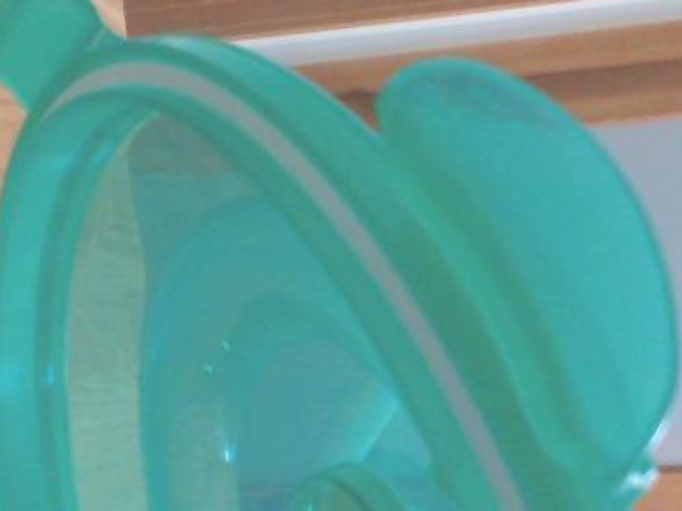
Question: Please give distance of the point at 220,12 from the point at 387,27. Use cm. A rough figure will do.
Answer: 33 cm

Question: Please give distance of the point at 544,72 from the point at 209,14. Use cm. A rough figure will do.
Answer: 70 cm

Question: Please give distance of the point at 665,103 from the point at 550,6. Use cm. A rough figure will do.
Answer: 40 cm

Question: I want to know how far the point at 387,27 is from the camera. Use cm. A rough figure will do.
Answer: 218 cm

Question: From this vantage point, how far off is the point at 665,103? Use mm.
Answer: 2341 mm

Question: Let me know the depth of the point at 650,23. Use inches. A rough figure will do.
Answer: 90 in

